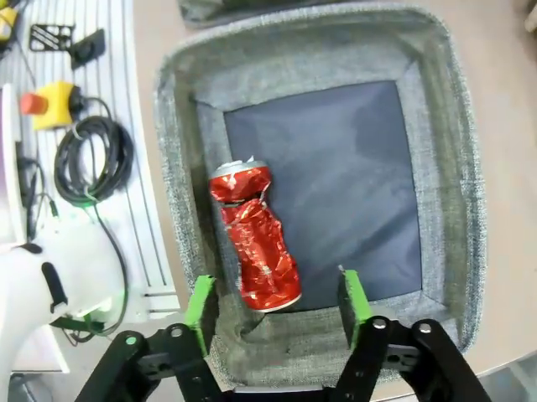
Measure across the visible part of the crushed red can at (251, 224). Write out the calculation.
True size ≈ 12.5 cm
Endpoints: (234, 162), (276, 310)
Size in the image = √((276 − 234)² + (310 − 162)²) = 154 px
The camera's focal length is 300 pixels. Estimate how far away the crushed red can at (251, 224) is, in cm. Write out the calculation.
Distance from the camera = focal length × true size / size in the image = 300 × 12.5 / 154 = 24.4 cm
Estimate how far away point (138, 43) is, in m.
0.29
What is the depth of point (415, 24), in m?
0.18
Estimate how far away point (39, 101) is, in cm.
37.5
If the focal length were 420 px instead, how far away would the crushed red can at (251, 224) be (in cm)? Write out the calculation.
Distance from the camera = focal length × true size / size in the image = 420 × 12.5 / 154 = 34.1 cm
